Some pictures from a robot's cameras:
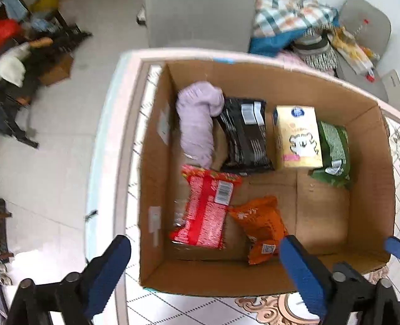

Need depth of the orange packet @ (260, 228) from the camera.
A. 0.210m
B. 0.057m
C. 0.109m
A.

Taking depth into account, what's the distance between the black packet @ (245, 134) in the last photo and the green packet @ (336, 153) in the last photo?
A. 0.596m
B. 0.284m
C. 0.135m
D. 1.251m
C.

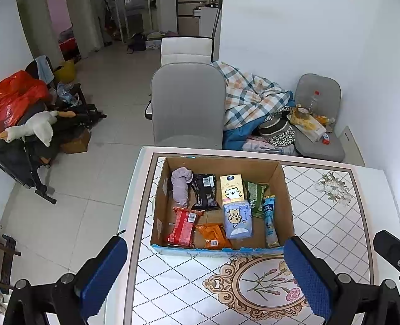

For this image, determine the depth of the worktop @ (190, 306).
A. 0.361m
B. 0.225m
A.

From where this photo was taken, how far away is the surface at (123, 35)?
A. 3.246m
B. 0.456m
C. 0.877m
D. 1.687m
A.

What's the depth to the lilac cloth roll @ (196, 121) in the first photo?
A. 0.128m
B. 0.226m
B.

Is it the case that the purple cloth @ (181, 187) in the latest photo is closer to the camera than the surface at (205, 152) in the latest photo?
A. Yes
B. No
A.

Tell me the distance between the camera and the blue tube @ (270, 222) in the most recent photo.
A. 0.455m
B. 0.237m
A.

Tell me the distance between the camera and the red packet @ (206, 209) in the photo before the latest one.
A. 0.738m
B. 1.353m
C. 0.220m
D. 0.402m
C.

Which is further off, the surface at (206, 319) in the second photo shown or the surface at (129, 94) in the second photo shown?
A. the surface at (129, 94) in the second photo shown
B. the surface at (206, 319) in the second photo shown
A.

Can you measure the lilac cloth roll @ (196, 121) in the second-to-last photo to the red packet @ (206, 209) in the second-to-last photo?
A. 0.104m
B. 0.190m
A.

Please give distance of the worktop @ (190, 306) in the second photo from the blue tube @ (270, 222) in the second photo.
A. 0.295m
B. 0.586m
A.

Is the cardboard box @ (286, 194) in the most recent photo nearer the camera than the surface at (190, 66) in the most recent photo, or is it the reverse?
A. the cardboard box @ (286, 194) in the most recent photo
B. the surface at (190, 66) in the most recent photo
A.

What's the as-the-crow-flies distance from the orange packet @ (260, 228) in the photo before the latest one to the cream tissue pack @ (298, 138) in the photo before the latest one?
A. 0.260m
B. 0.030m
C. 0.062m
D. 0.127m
D.

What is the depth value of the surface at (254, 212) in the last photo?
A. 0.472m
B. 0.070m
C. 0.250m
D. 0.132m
A.

